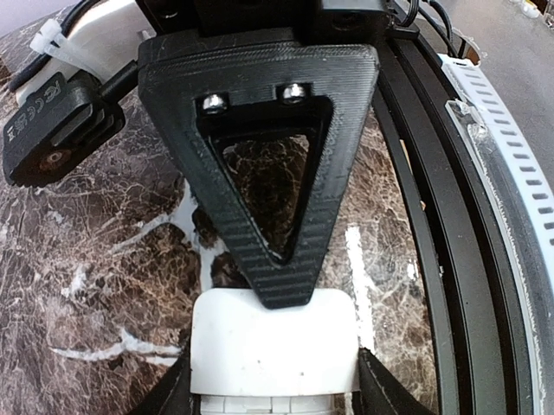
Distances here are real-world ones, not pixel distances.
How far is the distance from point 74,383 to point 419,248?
17.7cm

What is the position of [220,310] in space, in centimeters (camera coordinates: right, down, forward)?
(-1.6, 3.3, 9.2)

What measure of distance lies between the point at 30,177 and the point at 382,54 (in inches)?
9.81

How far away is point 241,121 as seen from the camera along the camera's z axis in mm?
83

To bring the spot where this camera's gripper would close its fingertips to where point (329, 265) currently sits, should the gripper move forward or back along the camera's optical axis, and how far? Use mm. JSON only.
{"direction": "forward", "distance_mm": 36}

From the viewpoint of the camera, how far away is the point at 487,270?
124 millimetres

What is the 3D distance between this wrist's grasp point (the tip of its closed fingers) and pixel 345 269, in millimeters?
54

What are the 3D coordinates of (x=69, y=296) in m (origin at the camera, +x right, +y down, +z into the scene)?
(-0.101, 0.044, 0.122)

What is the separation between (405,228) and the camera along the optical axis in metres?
0.136

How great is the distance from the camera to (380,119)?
0.566 ft

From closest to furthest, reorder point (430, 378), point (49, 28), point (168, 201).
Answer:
1. point (49, 28)
2. point (430, 378)
3. point (168, 201)

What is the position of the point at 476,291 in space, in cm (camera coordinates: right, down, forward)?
(10.2, 4.1, 11.8)

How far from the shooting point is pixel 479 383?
9.6 centimetres

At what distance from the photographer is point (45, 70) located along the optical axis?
0.254ft

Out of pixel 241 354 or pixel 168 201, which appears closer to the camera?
pixel 241 354

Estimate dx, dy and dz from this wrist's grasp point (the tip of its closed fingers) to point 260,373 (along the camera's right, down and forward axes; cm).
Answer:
(-0.5, -0.4, -1.2)

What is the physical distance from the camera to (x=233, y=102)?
0.068m

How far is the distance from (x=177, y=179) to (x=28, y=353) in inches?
5.02

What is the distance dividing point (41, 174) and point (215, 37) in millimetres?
93

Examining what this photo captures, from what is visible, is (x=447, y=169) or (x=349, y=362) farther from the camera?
(x=447, y=169)

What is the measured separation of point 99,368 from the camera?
0.105 metres

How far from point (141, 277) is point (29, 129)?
0.081m

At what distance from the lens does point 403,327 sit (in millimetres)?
113

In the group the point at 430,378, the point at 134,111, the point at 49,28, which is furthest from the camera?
the point at 134,111

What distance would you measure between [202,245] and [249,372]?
6.8 centimetres

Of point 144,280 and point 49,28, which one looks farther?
point 144,280

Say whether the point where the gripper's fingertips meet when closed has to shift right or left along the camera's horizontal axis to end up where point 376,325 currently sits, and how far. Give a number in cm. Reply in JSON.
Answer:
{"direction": "right", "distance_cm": 4.3}
